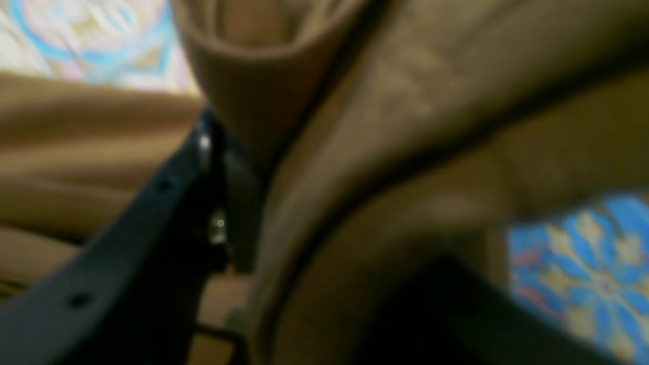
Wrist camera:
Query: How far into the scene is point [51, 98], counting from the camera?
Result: Around 15.1 centimetres.
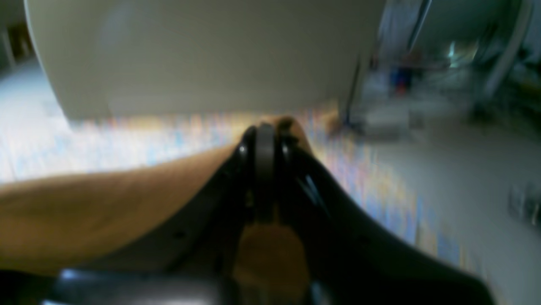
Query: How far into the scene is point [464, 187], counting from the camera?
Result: Around 43.3 centimetres.
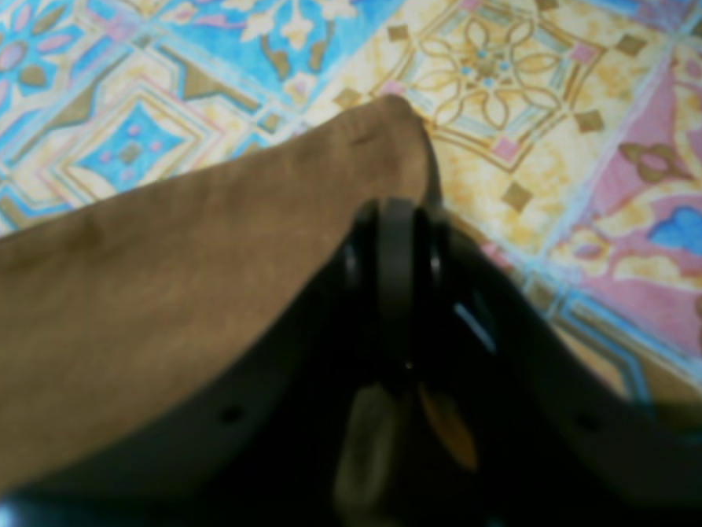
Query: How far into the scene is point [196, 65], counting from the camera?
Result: Around 18.2 centimetres.
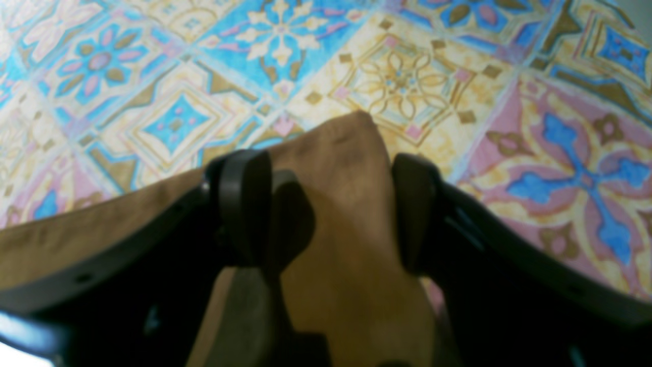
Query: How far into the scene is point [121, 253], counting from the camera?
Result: Around 6.0 centimetres.
